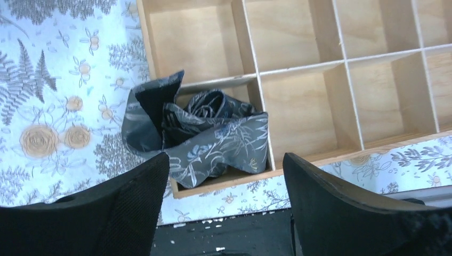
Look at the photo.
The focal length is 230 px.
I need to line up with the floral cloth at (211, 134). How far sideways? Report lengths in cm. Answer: 1.4 centimeters left
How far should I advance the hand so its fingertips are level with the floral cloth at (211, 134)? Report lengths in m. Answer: 0.049 meters
